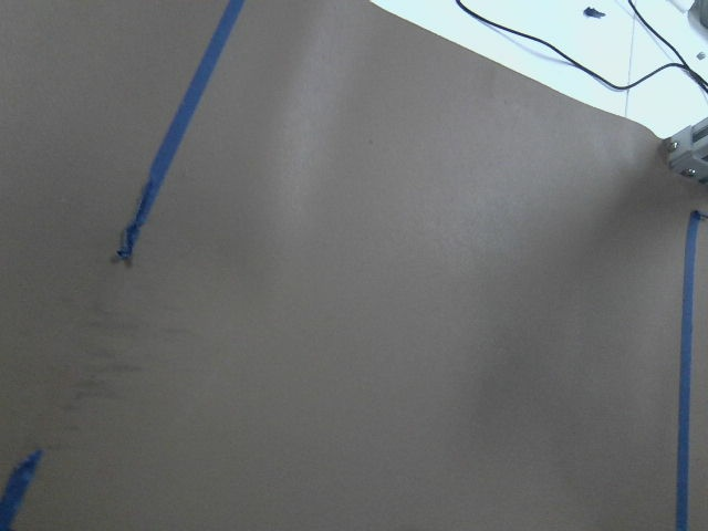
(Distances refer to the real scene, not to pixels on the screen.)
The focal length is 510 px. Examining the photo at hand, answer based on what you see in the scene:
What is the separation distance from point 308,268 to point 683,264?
1.004ft

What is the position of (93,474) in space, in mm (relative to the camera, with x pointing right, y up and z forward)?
(-134, -106, 264)

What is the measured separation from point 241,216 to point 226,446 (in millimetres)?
137

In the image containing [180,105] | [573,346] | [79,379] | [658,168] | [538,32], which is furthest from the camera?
[538,32]

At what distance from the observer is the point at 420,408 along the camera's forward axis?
1.050 ft

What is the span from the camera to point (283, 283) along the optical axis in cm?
31.9

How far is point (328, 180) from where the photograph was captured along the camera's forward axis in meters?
0.35

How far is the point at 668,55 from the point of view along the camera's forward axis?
25.48 inches

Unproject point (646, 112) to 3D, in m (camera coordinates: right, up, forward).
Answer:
(0.345, 0.185, 0.606)

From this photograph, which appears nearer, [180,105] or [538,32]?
[180,105]

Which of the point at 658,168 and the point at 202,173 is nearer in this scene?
the point at 202,173

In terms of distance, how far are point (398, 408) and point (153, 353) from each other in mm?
148

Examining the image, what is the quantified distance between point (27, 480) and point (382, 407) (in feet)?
0.63

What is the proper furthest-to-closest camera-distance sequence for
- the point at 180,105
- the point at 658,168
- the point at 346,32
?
the point at 658,168 > the point at 346,32 > the point at 180,105

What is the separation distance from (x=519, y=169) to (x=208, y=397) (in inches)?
10.91

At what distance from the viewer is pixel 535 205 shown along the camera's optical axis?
390mm

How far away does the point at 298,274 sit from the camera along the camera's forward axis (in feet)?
1.06

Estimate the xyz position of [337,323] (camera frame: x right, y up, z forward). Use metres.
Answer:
(-0.010, -0.034, 0.321)

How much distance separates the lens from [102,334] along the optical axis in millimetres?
284

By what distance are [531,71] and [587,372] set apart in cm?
36.6

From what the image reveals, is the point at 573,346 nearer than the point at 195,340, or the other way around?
the point at 195,340

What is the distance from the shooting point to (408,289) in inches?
13.44

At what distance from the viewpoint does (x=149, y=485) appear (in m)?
0.27
